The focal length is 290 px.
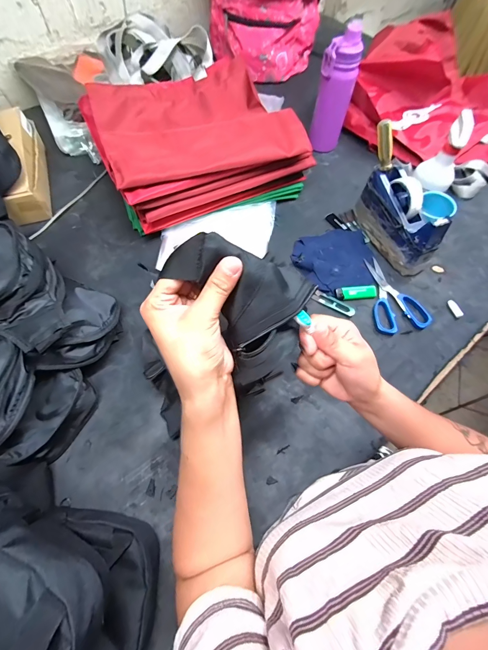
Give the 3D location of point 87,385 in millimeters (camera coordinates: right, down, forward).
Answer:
(-238, 93, 439)

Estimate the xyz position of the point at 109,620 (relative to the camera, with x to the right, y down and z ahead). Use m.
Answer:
(-0.146, 0.321, 0.313)

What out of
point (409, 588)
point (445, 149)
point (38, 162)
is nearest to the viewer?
point (409, 588)

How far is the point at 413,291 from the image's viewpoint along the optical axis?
1.900 feet

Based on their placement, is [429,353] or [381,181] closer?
[429,353]

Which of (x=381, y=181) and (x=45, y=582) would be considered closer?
(x=45, y=582)

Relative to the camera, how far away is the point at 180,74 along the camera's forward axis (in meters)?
0.705

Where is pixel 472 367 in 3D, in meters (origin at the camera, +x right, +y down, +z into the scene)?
(1.097, 0.204, 1.386)

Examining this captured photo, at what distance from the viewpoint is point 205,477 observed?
248 mm

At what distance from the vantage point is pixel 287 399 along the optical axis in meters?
0.475

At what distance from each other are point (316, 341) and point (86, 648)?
39.7cm

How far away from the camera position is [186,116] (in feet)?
2.226

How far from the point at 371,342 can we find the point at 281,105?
2.485ft

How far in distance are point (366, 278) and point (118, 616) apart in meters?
0.629

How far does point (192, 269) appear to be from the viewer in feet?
0.738

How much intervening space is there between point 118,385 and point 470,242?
2.553 ft

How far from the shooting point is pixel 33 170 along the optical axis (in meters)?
0.605

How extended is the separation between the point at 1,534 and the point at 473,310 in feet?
2.511

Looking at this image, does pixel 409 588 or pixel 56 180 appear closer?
pixel 409 588

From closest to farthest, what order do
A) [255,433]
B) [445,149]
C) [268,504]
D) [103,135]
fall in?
1. [268,504]
2. [255,433]
3. [103,135]
4. [445,149]

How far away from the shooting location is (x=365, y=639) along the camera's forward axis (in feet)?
0.521

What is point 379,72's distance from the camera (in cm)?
86.1

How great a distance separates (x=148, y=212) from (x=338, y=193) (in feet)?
1.520
